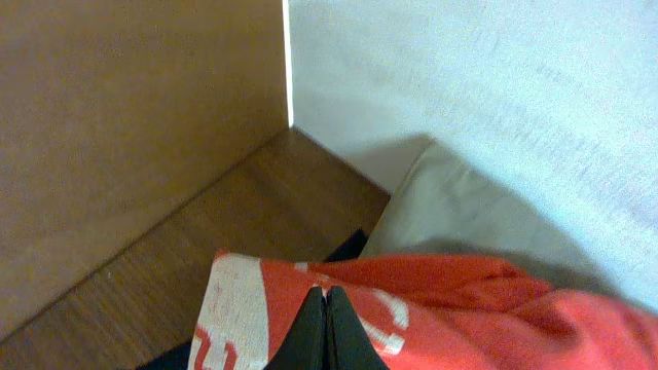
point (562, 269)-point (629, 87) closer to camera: point (629, 87)
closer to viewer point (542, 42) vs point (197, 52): point (542, 42)
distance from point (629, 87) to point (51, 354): 0.39 meters
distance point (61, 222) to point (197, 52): 0.15 meters
